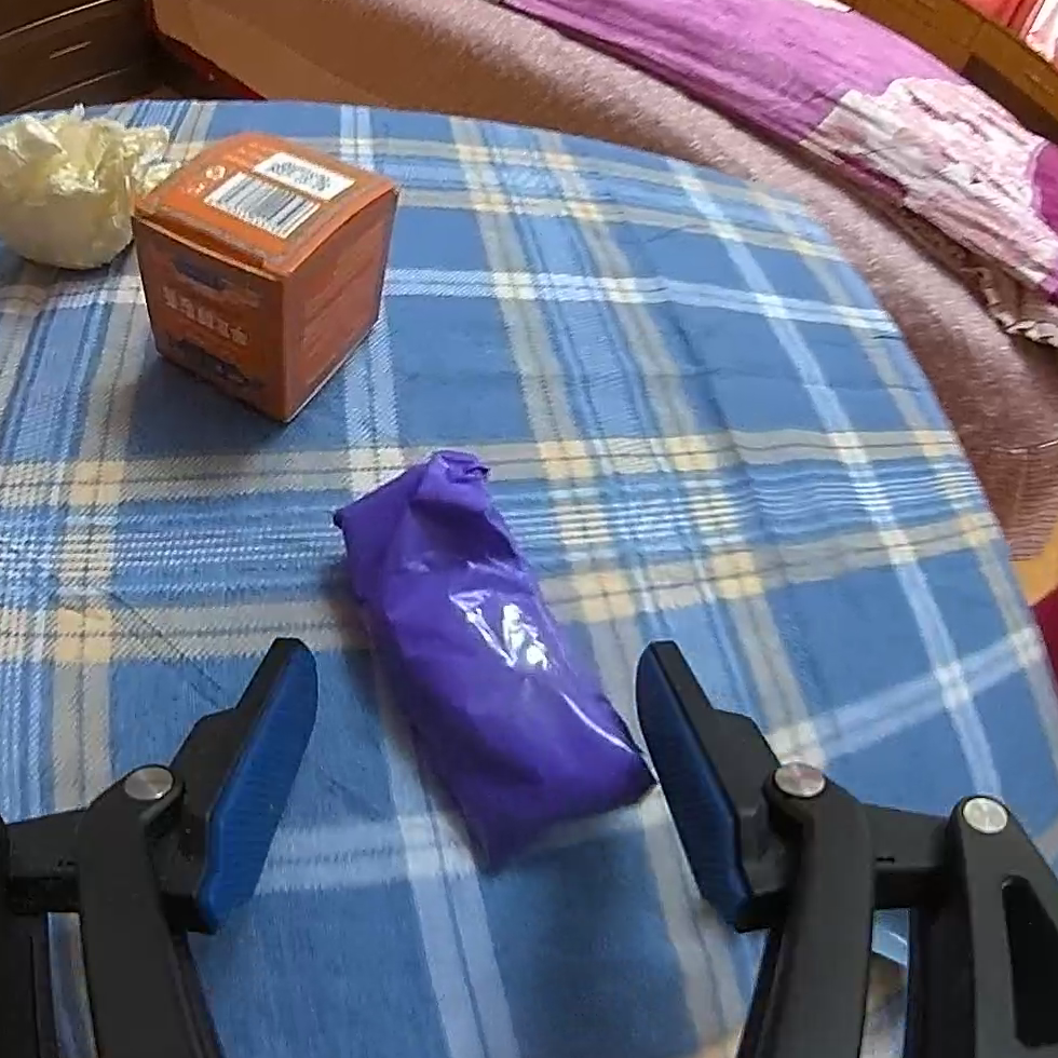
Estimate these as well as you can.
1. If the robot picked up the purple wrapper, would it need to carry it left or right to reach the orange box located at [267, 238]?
left
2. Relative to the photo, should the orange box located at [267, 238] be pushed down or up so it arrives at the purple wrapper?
down
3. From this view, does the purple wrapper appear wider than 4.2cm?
no
